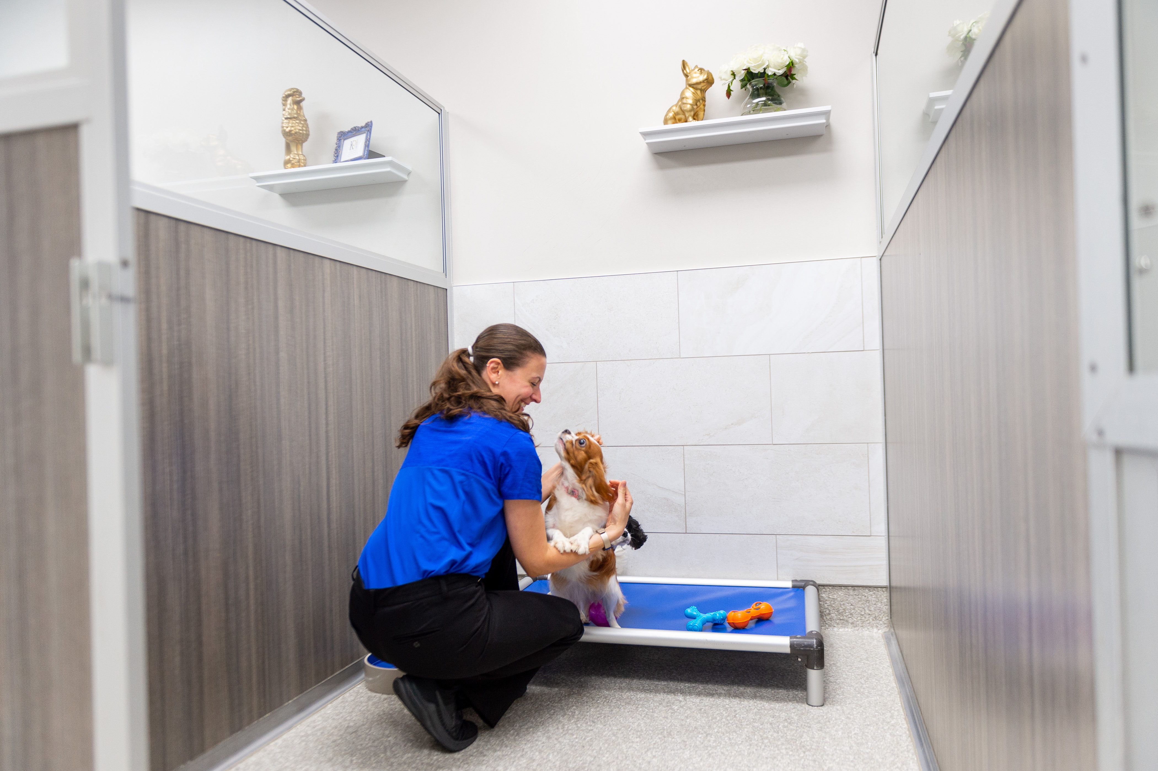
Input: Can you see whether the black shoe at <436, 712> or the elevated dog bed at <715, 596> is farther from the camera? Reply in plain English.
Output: Of the black shoe at <436, 712> and the elevated dog bed at <715, 596>, the more remote from the camera is the elevated dog bed.
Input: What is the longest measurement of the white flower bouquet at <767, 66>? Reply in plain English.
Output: Physically, the white flower bouquet at <767, 66> is about 1.0 ft in length.
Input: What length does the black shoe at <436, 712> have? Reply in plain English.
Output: A ruler laid along the black shoe at <436, 712> would read about 0.8 ft.
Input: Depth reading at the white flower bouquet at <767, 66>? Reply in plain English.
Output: Relative to the camera, the white flower bouquet at <767, 66> sits at a depth of 8.7 ft.
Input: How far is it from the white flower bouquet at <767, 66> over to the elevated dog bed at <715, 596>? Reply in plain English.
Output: Going straight from the white flower bouquet at <767, 66> to the elevated dog bed at <715, 596> covers 5.8 ft.
